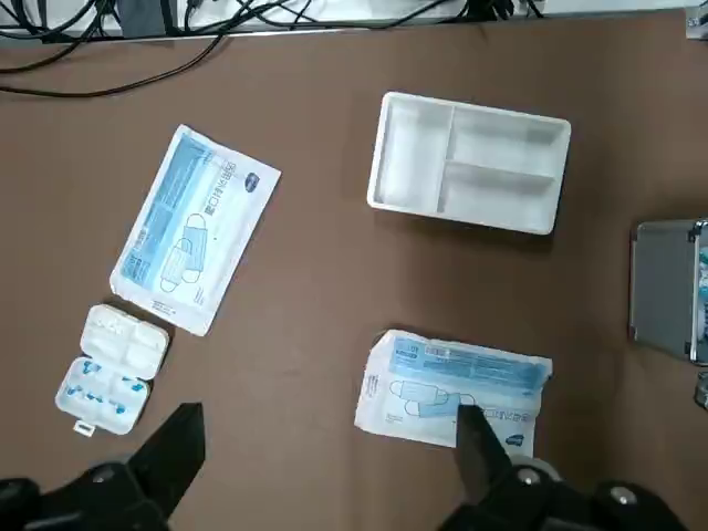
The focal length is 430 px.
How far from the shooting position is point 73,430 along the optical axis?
59.3cm

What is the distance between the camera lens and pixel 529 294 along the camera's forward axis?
570 millimetres

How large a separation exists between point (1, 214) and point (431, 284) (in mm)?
591

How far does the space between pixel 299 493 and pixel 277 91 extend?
547 mm

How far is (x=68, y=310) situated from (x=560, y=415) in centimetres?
68.7

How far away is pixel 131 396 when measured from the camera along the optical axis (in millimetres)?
580

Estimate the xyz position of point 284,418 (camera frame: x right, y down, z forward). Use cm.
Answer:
(-9.7, 20.1, 58.6)

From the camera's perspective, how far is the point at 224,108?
1.854 feet

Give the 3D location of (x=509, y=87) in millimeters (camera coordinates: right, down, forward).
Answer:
(201, -240, 557)

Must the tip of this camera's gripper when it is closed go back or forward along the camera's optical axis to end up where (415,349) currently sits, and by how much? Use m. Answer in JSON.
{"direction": "forward", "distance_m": 0.407}

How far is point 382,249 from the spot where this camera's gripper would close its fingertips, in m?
0.42

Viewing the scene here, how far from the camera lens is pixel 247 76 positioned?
562 mm

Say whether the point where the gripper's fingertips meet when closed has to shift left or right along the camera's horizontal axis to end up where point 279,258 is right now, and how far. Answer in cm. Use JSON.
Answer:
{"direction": "left", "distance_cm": 9.4}

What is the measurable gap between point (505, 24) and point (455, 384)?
474 mm

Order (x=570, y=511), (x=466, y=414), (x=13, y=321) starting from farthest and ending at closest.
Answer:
(x=13, y=321) → (x=466, y=414) → (x=570, y=511)

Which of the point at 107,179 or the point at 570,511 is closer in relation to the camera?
the point at 570,511

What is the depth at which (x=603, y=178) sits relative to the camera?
56.1cm

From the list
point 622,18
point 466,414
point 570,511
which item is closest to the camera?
point 570,511

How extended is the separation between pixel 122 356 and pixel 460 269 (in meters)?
0.47

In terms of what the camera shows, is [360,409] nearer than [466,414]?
No

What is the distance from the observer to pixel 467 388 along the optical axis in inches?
22.25

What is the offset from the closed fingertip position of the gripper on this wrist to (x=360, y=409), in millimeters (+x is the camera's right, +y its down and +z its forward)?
(14, 135, 421)

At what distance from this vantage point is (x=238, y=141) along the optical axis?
0.57 meters

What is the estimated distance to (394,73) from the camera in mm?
559

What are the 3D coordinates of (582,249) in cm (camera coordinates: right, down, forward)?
(30.0, -2.9, 56.6)

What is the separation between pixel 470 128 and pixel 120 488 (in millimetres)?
556
